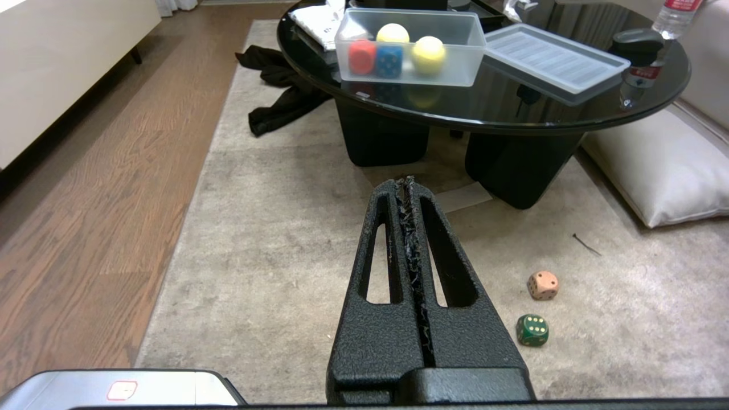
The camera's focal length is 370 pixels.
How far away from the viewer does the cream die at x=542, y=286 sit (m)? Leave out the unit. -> 0.797
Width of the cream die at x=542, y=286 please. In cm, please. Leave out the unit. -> 6.3
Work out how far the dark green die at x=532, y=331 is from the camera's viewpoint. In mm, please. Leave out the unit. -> 716
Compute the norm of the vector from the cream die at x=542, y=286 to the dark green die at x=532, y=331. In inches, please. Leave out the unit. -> 4.8
